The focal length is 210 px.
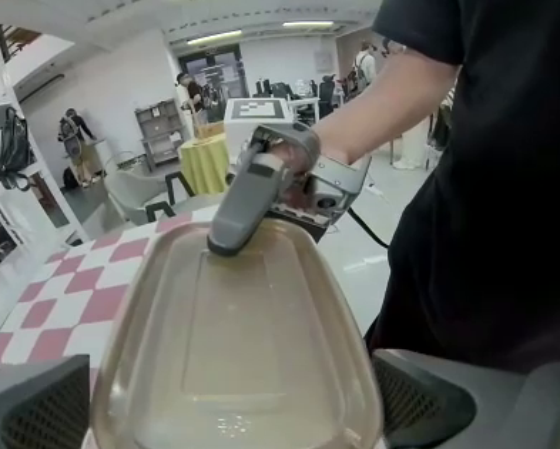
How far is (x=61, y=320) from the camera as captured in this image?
0.700 ft

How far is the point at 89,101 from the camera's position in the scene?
3187 millimetres

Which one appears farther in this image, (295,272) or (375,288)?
(375,288)

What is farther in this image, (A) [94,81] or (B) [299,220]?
(A) [94,81]

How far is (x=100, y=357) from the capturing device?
0.172 metres

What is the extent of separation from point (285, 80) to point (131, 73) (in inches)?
145.08

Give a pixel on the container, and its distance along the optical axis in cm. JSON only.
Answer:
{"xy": [234, 362], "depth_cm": 8.7}

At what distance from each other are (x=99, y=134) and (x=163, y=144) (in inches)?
59.40

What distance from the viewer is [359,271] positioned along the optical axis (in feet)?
4.138

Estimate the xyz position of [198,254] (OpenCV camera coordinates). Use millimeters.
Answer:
(-56, 20, 141)

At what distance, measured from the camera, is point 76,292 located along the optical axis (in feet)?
0.872

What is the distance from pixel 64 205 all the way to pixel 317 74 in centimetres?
634.3

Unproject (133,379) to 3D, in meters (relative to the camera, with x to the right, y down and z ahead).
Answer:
(-0.064, 0.069, 0.066)

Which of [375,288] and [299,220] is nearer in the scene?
[299,220]

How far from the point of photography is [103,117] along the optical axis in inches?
136.62

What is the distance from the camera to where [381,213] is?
5.531 ft

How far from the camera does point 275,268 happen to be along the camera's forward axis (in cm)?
14.0

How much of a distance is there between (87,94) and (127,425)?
18.797 feet
